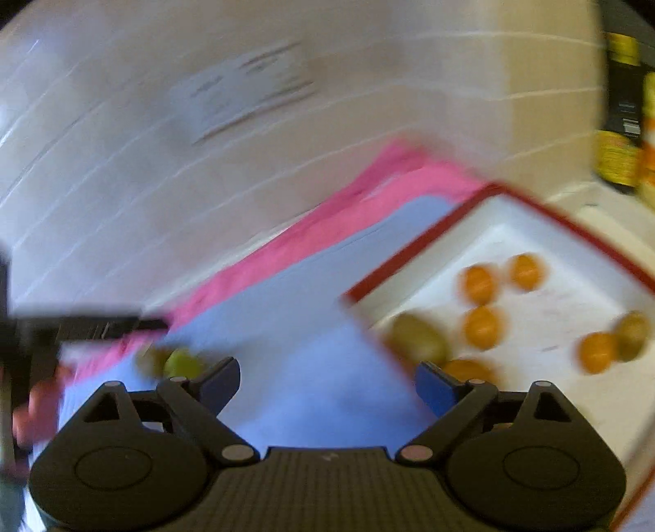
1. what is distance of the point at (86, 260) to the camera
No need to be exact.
371 mm
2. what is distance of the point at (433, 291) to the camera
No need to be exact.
317 mm
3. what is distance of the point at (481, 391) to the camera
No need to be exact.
80 mm
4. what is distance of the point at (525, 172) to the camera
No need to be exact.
308 mm
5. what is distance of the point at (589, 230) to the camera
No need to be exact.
207 mm
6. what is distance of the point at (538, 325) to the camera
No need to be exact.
244 mm
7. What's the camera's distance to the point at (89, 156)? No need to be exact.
289 mm
